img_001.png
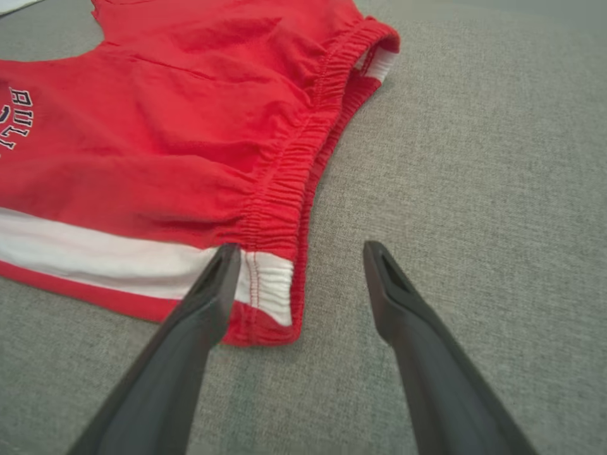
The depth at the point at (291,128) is six inches.
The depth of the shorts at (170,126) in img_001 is six inches.
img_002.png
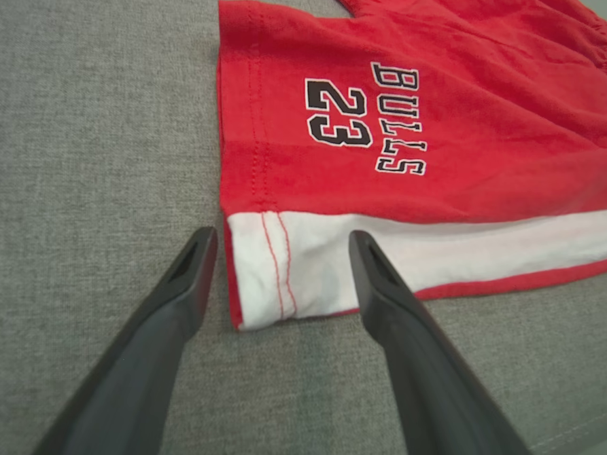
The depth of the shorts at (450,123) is seven inches.
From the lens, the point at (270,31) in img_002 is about six inches away.
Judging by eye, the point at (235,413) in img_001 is four inches from the camera.
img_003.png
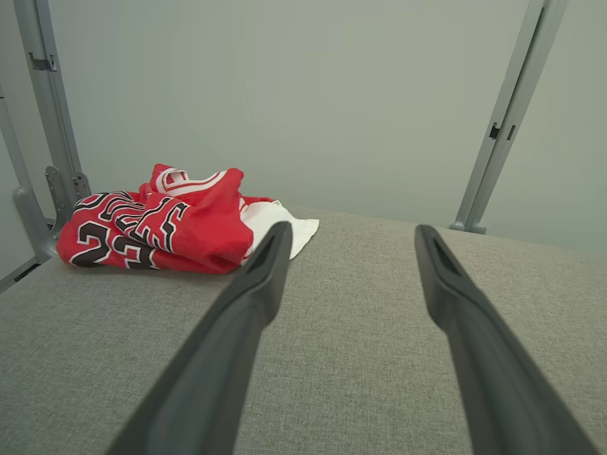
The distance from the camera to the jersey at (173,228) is eleven inches.
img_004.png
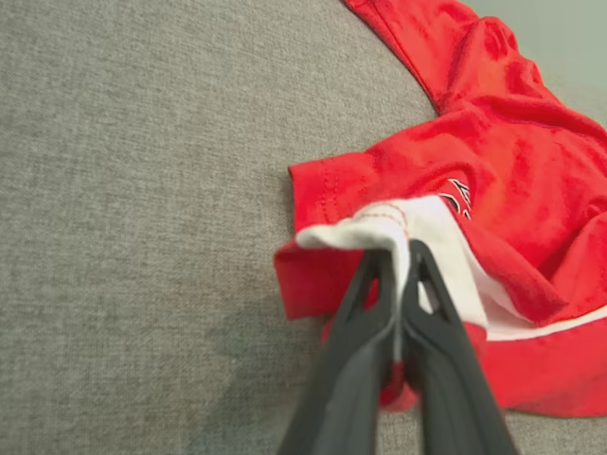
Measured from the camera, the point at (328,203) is six inches away.
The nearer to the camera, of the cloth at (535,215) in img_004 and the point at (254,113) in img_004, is the point at (254,113) in img_004.
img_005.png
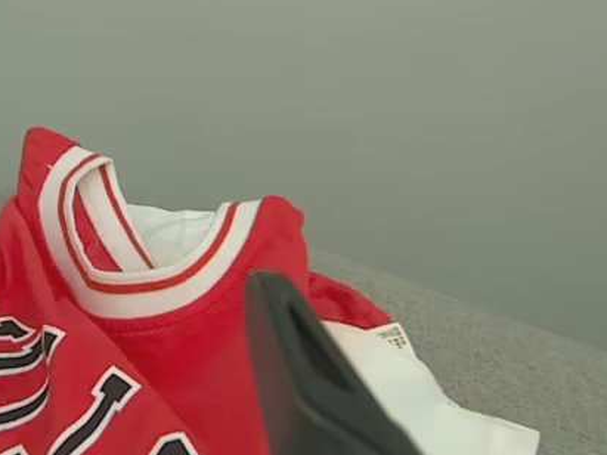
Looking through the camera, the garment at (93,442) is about seven inches away.
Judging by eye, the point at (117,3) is twenty inches from the camera.
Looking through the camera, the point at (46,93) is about twenty-two inches away.
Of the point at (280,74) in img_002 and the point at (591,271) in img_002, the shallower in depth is the point at (280,74) in img_002.
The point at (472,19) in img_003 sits twenty inches from the camera.
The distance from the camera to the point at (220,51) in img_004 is seven inches.
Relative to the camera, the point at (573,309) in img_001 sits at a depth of five inches.
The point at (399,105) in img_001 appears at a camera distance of eight inches.
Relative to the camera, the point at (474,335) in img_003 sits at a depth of three inches.
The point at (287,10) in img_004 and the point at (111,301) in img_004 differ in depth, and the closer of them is the point at (111,301) in img_004.
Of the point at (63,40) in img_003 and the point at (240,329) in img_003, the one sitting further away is the point at (63,40) in img_003.
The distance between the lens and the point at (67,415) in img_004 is four inches.
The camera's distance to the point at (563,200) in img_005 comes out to twenty-four inches.
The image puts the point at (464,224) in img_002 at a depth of six inches.
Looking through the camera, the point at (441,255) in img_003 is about four inches away.
